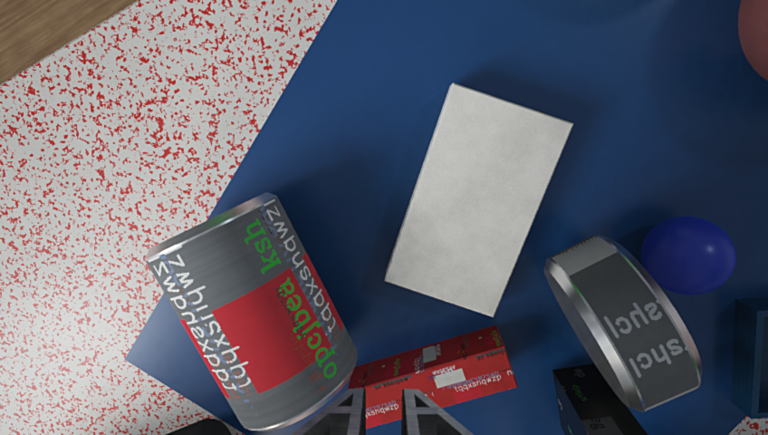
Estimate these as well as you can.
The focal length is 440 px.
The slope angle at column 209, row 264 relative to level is 11 degrees.
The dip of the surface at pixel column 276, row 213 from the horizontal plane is 84 degrees.
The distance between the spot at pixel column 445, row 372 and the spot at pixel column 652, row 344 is 11.1 centimetres.
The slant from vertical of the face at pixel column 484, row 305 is 90 degrees.
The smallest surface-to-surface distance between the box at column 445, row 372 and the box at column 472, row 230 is 1.5 centimetres.
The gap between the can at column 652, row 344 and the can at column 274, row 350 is 11.5 centimetres.
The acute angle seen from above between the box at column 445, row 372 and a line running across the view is 20 degrees.
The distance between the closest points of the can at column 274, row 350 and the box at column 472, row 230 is 3.2 centimetres.
